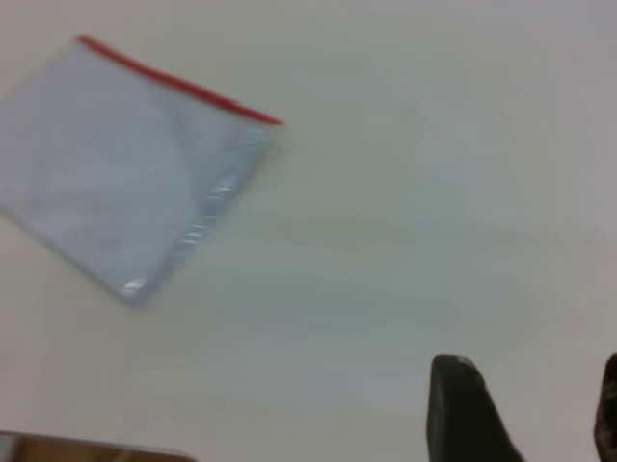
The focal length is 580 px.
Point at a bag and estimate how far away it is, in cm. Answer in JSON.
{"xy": [126, 173], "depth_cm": 61.5}
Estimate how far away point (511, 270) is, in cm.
52.0
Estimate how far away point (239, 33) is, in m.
0.685
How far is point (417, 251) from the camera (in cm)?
53.9
